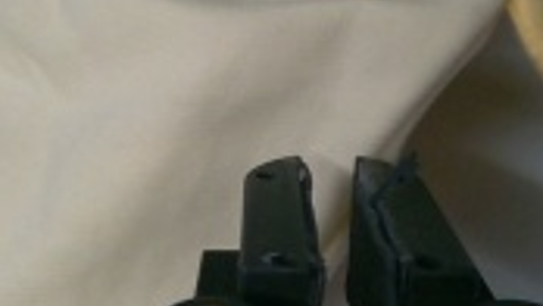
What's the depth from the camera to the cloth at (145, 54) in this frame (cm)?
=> about 10.6 cm
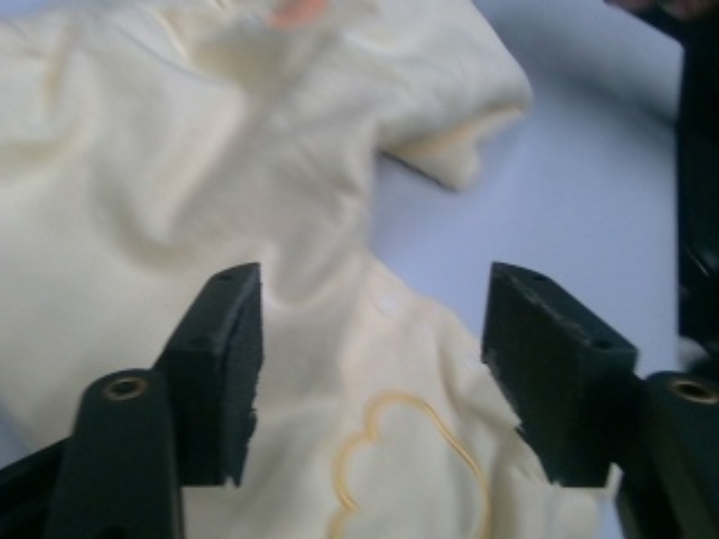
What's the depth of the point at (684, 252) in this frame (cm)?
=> about 31.4 cm
